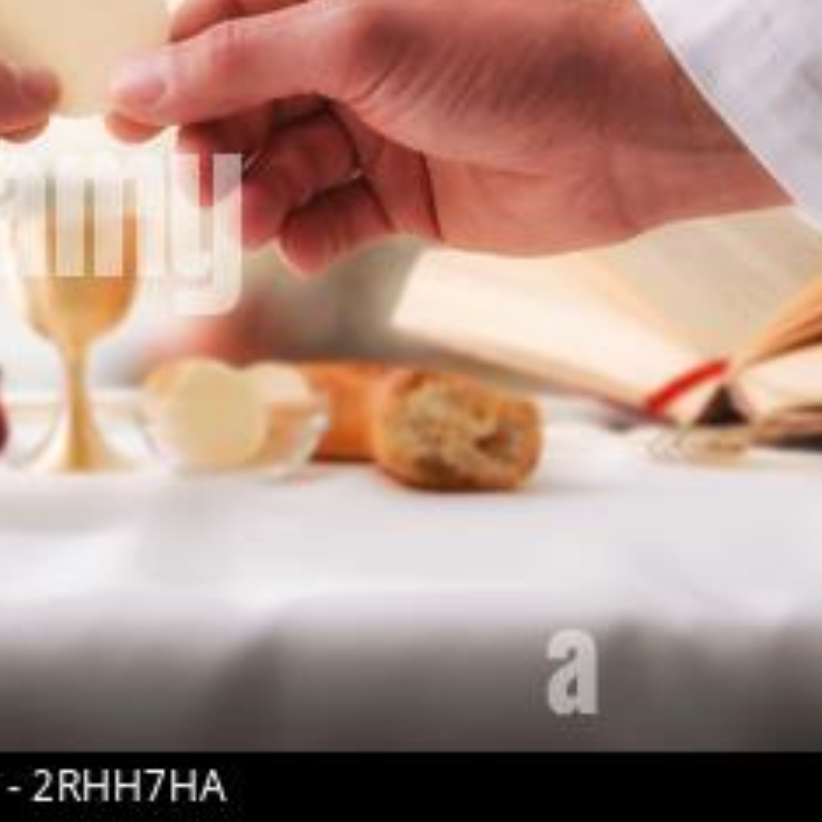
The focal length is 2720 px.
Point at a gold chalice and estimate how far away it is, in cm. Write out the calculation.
Pixel: (75, 299)
Opposite edges: (78, 183), (78, 470)
Size in the image = 470 - 183 = 287 px
True size ≈ 14.2 cm
Distance = focal length · true size / size in the image = 2720 · 14.2 / 287 = 134.6 cm
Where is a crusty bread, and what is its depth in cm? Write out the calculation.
Pixel: (428, 424)
Opposite edges: (306, 376), (540, 452)
Size in the image = √((540 - 306)² + (452 - 376)²) = 246 px
True size ≈ 11.7 cm
Distance = focal length · true size / size in the image = 2720 · 11.7 / 246 = 129.4 cm
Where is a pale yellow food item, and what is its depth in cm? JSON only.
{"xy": [75, 15], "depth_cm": 121.4}
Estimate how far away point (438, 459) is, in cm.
128.2
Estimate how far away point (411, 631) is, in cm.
106.4
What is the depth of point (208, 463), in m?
1.314
